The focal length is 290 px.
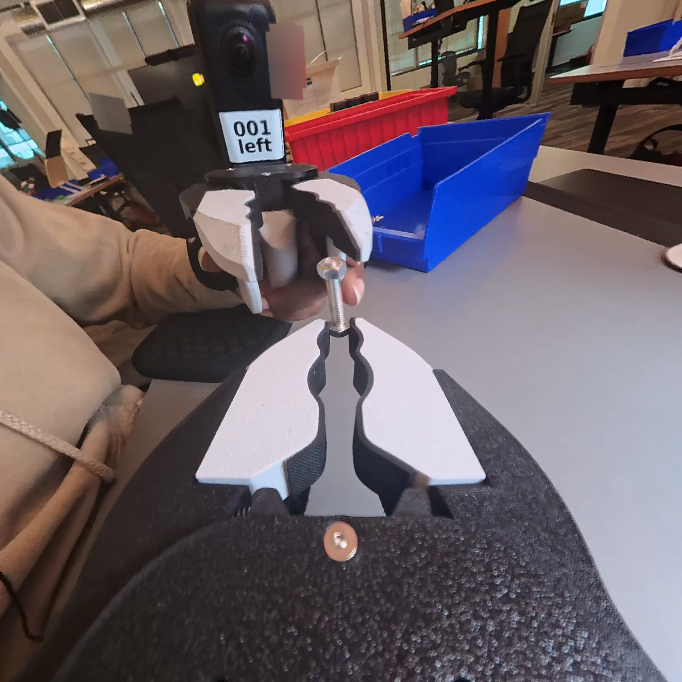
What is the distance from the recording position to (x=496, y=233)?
0.39m

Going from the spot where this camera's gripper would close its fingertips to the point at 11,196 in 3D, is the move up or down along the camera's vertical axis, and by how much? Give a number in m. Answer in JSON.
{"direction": "up", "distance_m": 0.125}

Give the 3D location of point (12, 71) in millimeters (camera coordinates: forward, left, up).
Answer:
(4284, 4916, 4028)

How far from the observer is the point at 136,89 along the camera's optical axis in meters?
4.38

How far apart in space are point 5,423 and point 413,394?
24.6cm

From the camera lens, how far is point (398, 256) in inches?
13.94

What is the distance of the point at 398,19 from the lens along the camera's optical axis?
4.50 m

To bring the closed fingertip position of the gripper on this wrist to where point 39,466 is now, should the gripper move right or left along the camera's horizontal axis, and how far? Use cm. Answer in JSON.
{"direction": "left", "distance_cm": 19.6}

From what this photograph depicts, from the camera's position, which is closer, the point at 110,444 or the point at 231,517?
the point at 231,517

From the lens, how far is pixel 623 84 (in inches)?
58.18

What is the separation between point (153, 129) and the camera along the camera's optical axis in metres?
1.01

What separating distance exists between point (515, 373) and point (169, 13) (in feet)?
23.91

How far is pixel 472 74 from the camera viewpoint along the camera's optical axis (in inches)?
167.19

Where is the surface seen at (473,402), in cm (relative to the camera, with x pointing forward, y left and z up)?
(8.3, -3.8, -1.8)

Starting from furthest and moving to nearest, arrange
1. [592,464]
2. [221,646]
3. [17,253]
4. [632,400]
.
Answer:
[17,253], [632,400], [592,464], [221,646]

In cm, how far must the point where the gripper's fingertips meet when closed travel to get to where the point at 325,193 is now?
6.7

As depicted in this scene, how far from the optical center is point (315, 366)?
0.10 m

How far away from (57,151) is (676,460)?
4052 mm

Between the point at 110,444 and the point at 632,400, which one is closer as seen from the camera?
the point at 632,400

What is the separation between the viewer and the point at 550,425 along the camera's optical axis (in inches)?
7.45

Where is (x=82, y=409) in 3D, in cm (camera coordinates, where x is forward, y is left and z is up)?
(22.8, 20.6, -5.4)

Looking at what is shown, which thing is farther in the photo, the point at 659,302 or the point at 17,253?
the point at 17,253

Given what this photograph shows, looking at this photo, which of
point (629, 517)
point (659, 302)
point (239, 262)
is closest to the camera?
point (239, 262)

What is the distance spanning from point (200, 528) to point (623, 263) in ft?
1.33

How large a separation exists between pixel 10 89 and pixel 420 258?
7.48m

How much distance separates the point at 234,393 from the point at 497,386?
202mm

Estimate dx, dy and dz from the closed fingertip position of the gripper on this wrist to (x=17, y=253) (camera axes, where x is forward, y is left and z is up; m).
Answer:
(0.119, 0.298, 0.072)
